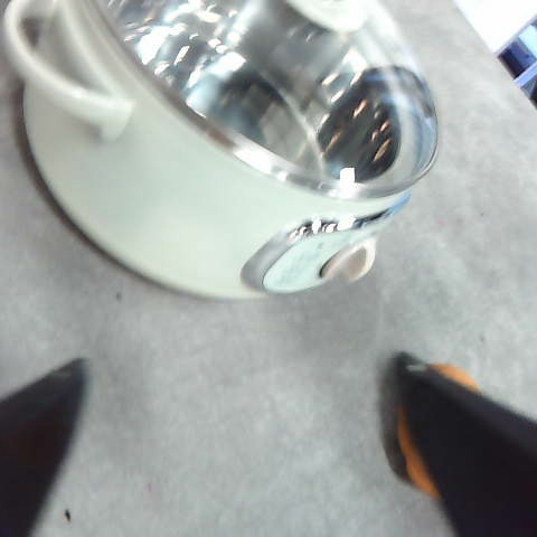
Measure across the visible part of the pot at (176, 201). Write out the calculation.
Physical span ≈ 24.4 cm
Opposite edges: (30, 149), (436, 149)
Span in pixels = 436 − 30 = 406 px
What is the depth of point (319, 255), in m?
0.284
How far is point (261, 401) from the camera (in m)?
0.331
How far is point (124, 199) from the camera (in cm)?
26.6
